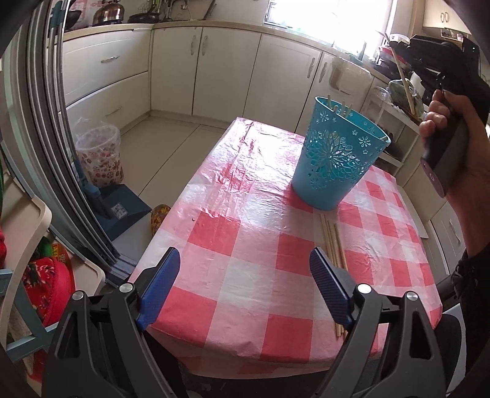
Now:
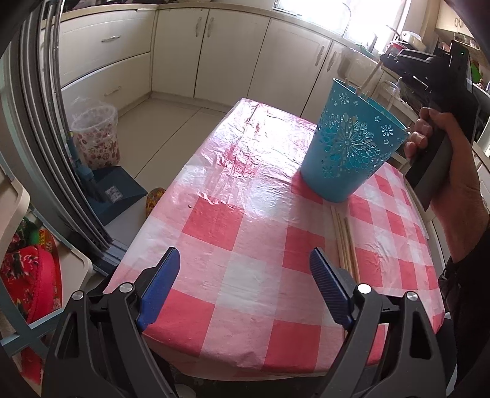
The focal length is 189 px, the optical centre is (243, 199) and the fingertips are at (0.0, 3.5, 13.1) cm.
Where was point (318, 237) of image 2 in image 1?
[309, 242]
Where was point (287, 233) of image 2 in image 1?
[279, 239]
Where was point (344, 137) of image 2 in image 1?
[327, 151]
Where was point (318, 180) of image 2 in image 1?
[307, 191]
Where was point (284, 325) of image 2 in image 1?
[278, 319]
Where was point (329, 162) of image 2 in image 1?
[315, 174]
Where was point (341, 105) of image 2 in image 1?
[322, 122]
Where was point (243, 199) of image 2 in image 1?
[239, 212]
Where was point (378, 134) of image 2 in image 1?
[357, 145]
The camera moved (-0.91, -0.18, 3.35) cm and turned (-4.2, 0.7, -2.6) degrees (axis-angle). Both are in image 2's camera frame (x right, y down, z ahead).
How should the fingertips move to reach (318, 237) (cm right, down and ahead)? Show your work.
In image 1: (309, 242)
Lens distortion: too large to triangulate
Depth ≈ 22.2 cm
Right of the camera ≈ 9.5 cm
Down from the camera ≈ 4.8 cm
Offset = (right, down, depth) - fingertips = (9.5, 4.8, 22.2) - (0.0, 3.5, 13.1) = (9.5, 1.3, 9.1) cm
Would closing now pinch that exact spot? no
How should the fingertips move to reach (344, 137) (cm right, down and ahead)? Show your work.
In image 1: (327, 151)
Lens distortion: too large to triangulate
Depth ≈ 20.1 cm
Right of the camera ≈ 12.5 cm
Down from the camera ≈ -7.7 cm
Offset = (right, down, depth) - fingertips = (12.5, -7.7, 20.1) - (0.0, 3.5, 13.1) = (12.5, -11.2, 7.0) cm
Would closing now pinch that exact spot? no
